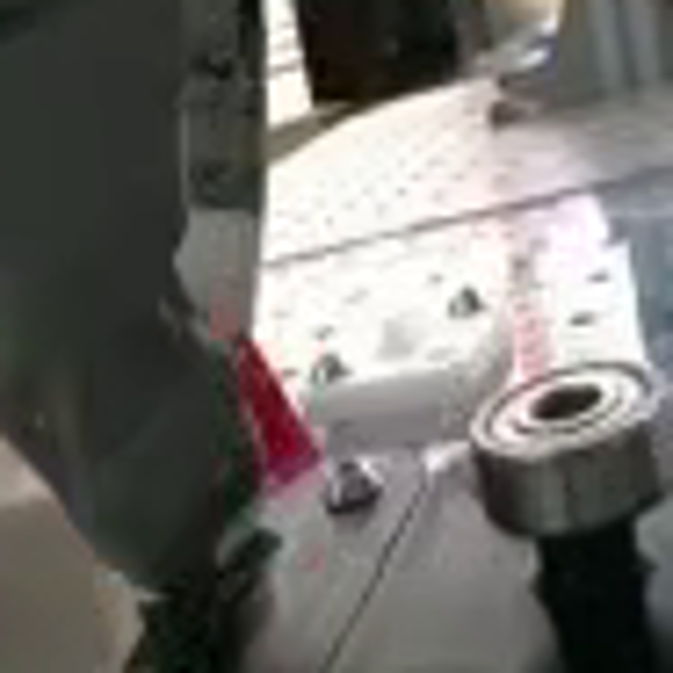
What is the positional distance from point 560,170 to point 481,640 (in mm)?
280

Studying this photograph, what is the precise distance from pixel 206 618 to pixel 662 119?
1.049 feet

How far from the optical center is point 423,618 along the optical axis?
4.91 inches

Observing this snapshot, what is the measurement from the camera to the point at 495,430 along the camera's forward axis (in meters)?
0.12

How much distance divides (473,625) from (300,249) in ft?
0.92

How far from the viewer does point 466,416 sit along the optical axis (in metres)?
0.20

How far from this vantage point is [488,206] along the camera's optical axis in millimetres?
359

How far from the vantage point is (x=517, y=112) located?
52.1 centimetres

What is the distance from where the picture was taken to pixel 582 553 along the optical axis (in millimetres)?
113

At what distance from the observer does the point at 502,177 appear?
0.40 metres

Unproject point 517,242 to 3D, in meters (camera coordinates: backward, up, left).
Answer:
(-0.303, 0.022, -0.055)

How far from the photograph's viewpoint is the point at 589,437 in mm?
109

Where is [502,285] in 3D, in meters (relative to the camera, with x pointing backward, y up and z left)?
(-0.268, 0.011, -0.045)

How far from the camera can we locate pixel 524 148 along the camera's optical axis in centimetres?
43.8

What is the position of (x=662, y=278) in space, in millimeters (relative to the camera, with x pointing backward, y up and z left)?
(-233, 10, -76)
